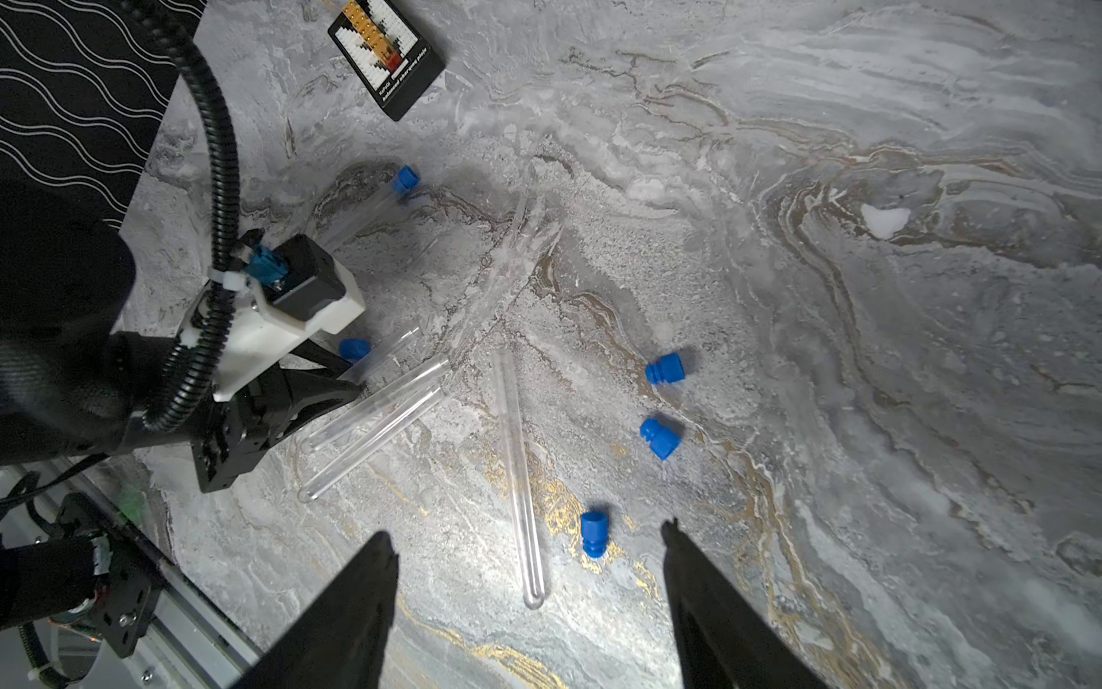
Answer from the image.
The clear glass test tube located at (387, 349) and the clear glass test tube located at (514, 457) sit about 5.5 inches from each other.
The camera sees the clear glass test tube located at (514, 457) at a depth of 10.3 inches.
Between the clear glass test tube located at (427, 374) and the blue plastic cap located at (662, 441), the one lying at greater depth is the clear glass test tube.
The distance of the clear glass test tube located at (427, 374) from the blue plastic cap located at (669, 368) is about 6.7 inches.
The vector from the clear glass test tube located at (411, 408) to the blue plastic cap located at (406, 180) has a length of 7.1 inches.
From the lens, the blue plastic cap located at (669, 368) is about 8.9 inches away.
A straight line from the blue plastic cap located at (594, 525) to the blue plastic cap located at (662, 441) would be 2.4 inches long.
